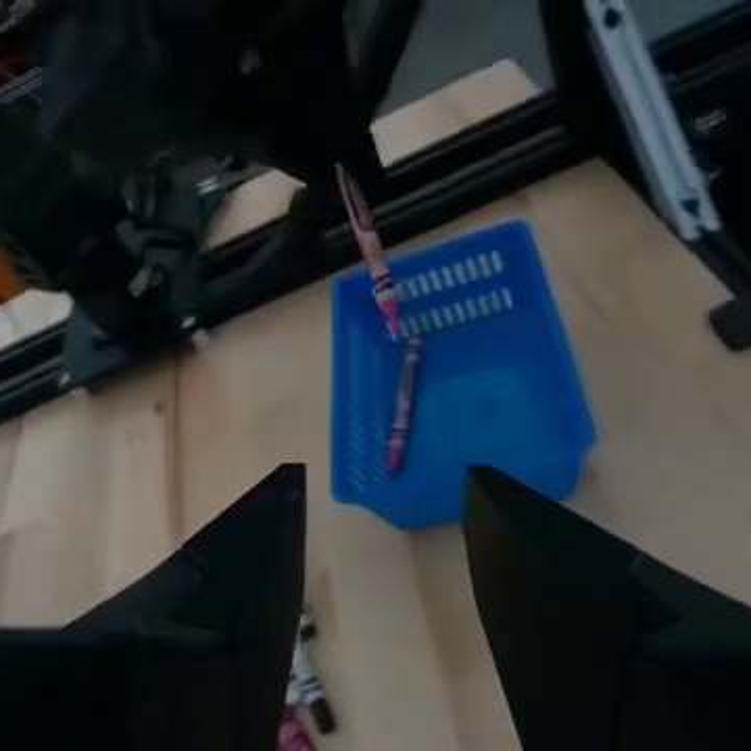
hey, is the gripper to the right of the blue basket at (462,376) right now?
No.

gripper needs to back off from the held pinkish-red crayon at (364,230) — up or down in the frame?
down

